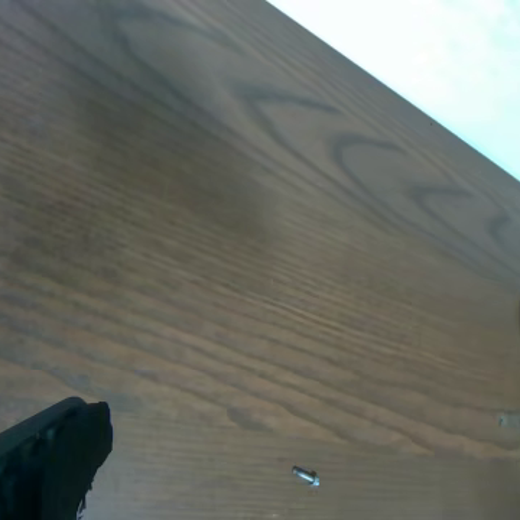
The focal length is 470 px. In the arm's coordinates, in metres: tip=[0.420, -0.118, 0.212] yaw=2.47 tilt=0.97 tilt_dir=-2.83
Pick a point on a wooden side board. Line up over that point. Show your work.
Wooden side board: pixel (182, 233)
Spot straight below the gripper: (73, 409)
Offset right in the image ≈ 0.050 m
Offset up in the image ≈ 0.115 m
Image right, in the arm's axes = (cos(yaw), sin(yaw)) = (cos(2.47), sin(2.47)) = (-0.783, 0.622)
Image up, in the arm's axes = (-sin(yaw), cos(yaw)) = (-0.622, -0.783)
Move = offset right * image right + offset up * image up = 0.050 * (-0.783, 0.622) + 0.115 * (-0.622, -0.783) = (-0.111, -0.059) m
Target = tip + move = (0.420, -0.118) + (-0.111, -0.059) = (0.309, -0.177) m
Distance to move = sqrt((-0.111)^2 + (-0.059)^2) = 0.126 m
Lined up to begin with (within 0.02 m)? 0.126 >= 0.02, so no
